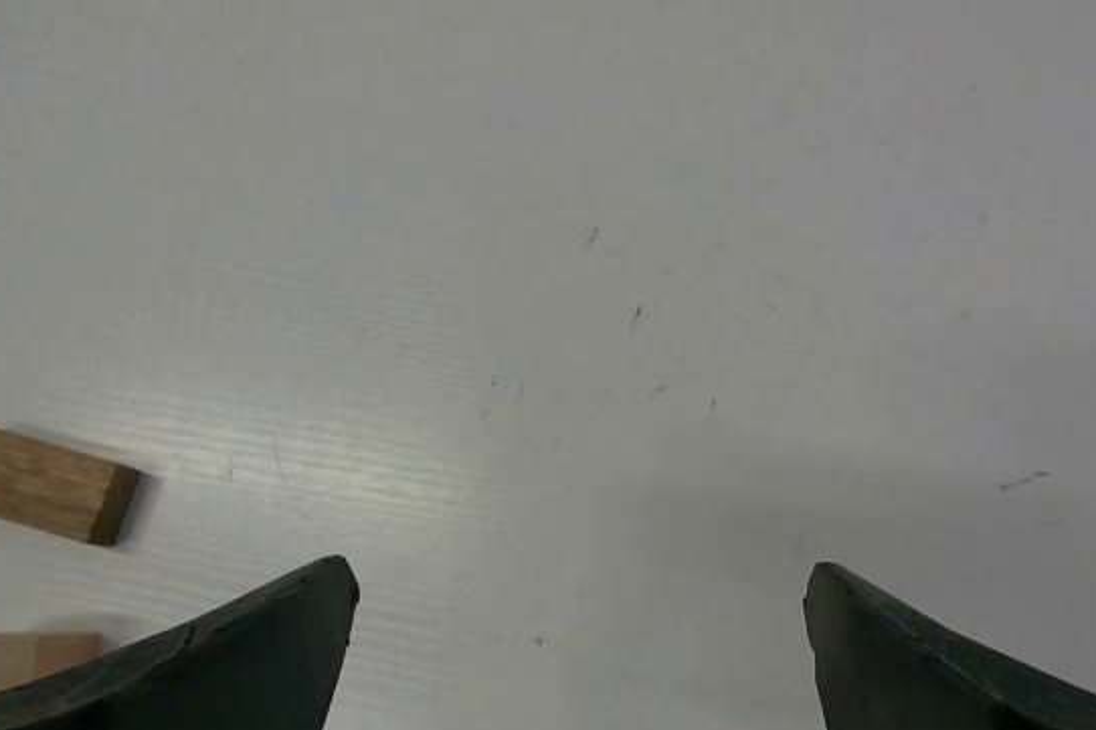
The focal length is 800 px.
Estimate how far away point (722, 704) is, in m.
0.270
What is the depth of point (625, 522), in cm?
28.2
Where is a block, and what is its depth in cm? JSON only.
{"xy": [25, 480], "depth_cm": 27.6}
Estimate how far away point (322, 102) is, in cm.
31.4
